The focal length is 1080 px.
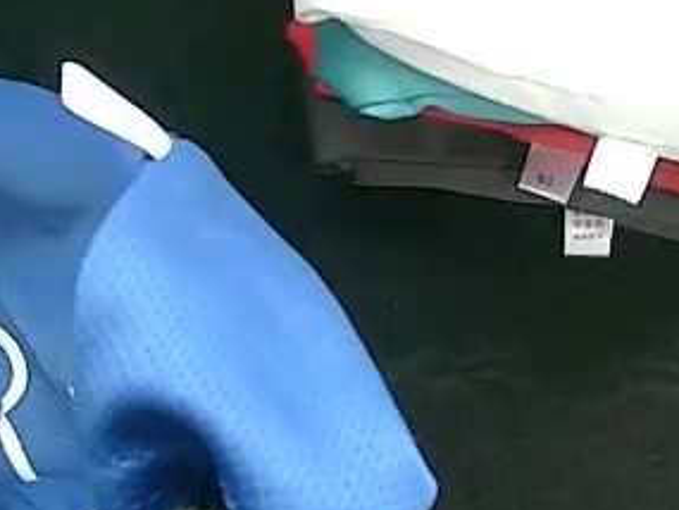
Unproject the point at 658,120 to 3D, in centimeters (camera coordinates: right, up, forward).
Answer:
(7.1, 3.0, 25.1)

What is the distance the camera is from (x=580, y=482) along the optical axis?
12.63 inches

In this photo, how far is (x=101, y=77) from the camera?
1.085 feet

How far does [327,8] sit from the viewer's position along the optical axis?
26.3cm

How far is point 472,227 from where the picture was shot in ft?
1.09

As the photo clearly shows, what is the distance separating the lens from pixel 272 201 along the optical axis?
1.077 ft

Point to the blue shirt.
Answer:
[187,311]

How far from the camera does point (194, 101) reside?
1.090 feet

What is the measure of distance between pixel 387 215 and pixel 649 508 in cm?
11.7

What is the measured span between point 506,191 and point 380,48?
6.6cm

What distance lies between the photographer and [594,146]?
0.29m

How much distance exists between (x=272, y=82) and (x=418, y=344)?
0.299 feet

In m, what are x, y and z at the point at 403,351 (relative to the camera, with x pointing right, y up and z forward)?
(0.019, -0.029, 0.323)

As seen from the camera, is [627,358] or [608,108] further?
[627,358]

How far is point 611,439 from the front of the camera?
0.32 meters

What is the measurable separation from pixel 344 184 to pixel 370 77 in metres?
0.06
